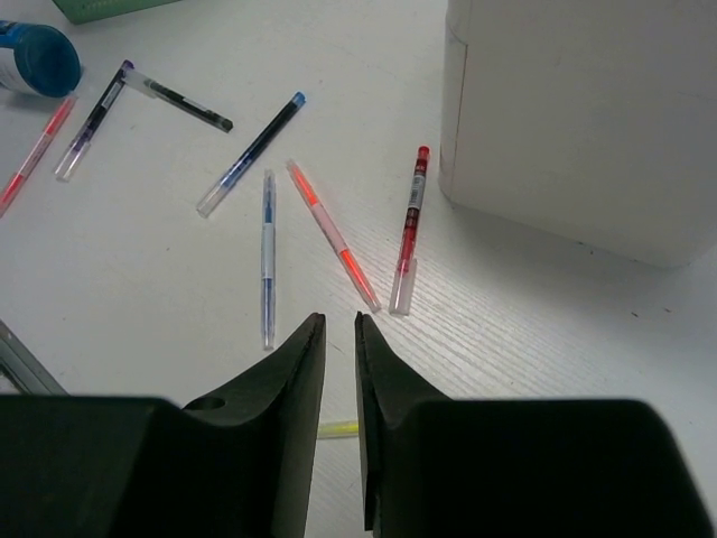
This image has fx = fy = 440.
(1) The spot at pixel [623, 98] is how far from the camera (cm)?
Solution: Approx. 20.0 centimeters.
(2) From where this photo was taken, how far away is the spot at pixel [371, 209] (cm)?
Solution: Approx. 35.7 centimeters.
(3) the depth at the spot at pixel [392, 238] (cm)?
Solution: Approx. 34.6 centimeters.
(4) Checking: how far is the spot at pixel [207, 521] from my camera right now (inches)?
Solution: Approx. 1.8 inches.
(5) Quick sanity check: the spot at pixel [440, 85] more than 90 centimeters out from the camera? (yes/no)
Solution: No.
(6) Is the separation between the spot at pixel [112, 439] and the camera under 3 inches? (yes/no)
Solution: Yes.
